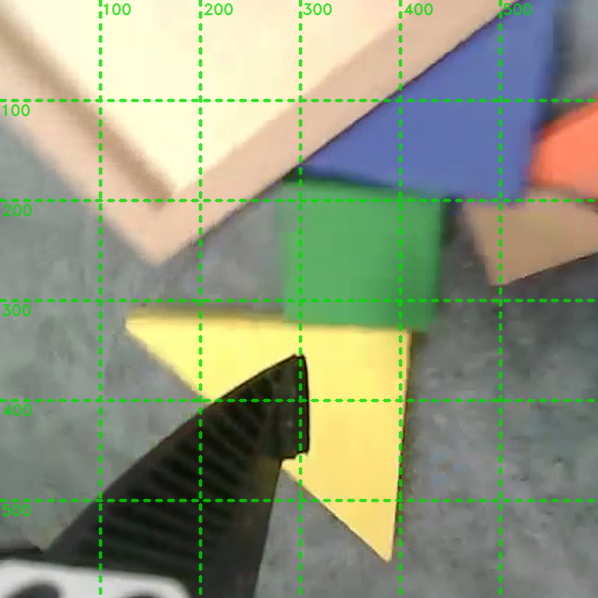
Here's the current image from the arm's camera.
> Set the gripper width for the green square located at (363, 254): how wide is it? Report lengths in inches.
1.4
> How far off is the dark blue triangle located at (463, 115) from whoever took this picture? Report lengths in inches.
5.2
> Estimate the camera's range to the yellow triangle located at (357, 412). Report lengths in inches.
6.6
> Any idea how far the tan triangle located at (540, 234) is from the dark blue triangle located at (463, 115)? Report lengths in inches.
1.4
